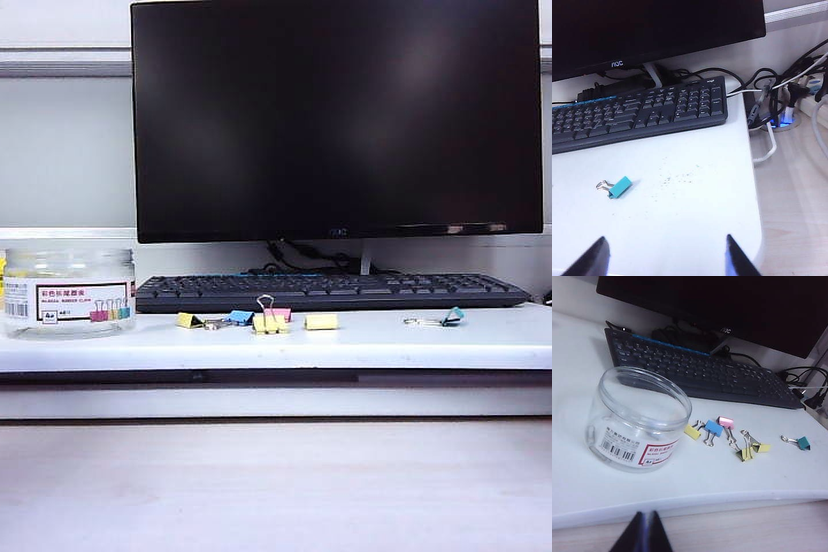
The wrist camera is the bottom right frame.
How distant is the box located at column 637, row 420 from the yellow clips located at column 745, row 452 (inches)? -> That's roughly 8 in.
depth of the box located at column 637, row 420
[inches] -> I'd say 9 in.
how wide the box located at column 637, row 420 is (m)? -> roughly 0.09 m
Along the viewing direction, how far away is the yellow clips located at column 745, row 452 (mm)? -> It's about 362 mm away.
